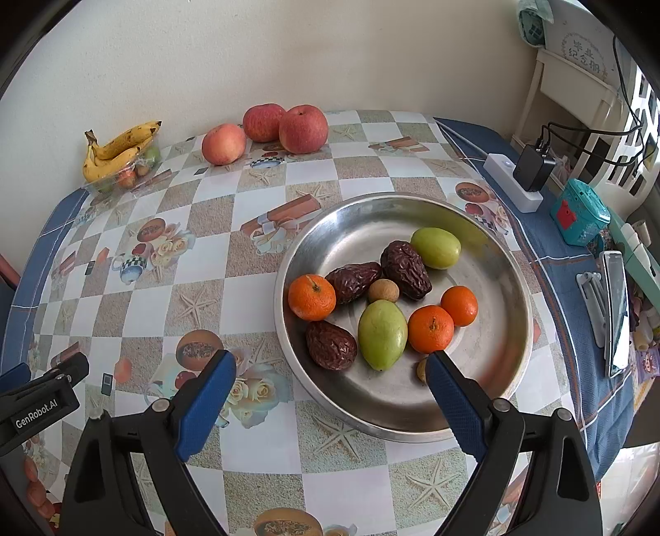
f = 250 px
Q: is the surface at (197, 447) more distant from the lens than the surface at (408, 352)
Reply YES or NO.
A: NO
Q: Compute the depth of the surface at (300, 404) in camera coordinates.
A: Maybe 18.2 centimetres.
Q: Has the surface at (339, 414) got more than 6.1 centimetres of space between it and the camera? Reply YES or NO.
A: YES
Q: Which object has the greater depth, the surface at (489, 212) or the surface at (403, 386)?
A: I'd go with the surface at (489, 212).
